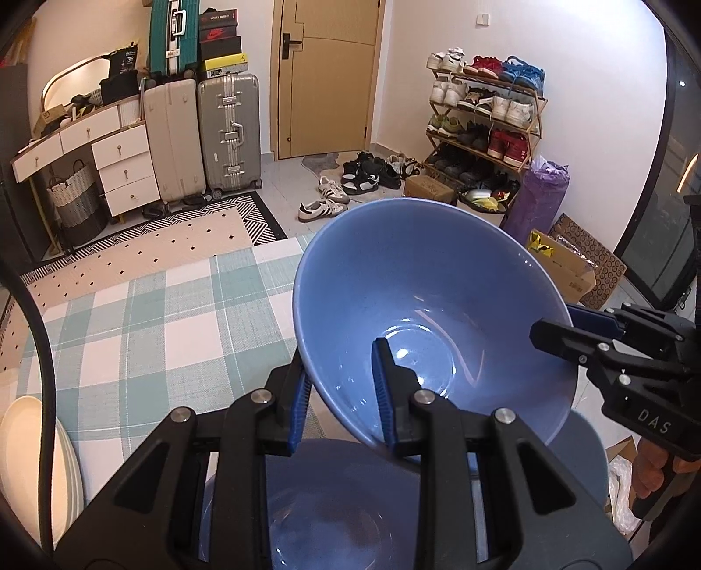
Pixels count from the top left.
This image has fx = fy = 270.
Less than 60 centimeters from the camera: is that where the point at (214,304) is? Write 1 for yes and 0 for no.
1
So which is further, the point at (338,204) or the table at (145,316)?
The point at (338,204), it's more distant.
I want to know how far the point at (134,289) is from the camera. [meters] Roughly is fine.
0.41 meters from the camera.
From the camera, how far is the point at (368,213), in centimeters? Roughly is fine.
The point at (368,213) sits about 18 centimeters away.
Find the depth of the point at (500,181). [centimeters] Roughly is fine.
It's about 162 centimeters away.
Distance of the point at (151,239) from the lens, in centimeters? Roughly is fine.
Depth: 145 centimeters.
